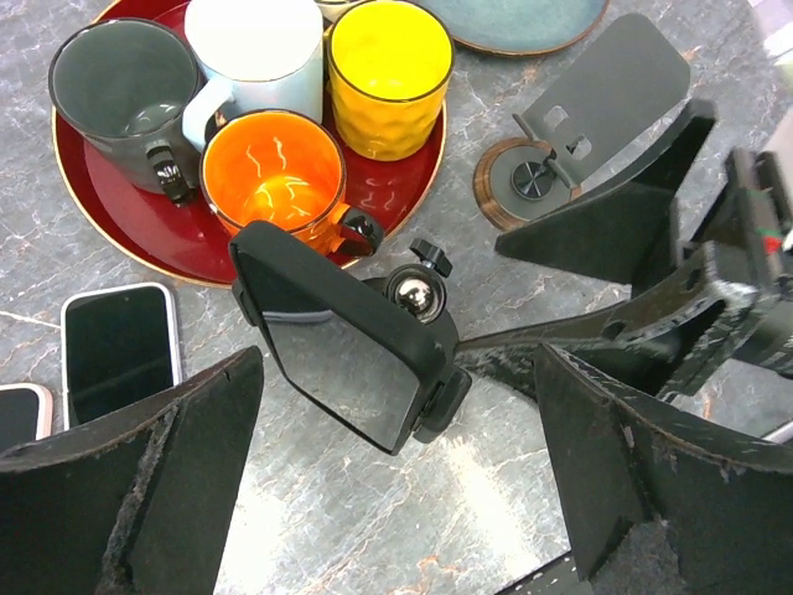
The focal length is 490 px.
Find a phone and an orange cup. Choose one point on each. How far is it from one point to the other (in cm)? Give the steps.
Phone: at (119, 341), depth ~ 33.8 cm
Orange cup: at (270, 166), depth ~ 36.1 cm
Offset in the image plane ~ 16.3 cm
Depth offset = 36.1 - 33.8 = 2.3 cm
Total distance = sqrt(offset in the image plane**2 + depth offset**2) = sqrt(16.3**2 + 2.3**2) = 16.5 cm
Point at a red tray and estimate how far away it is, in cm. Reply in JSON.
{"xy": [182, 242], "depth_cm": 36.7}
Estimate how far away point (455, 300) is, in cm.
38.3
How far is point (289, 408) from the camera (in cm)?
34.9
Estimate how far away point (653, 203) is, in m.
0.23
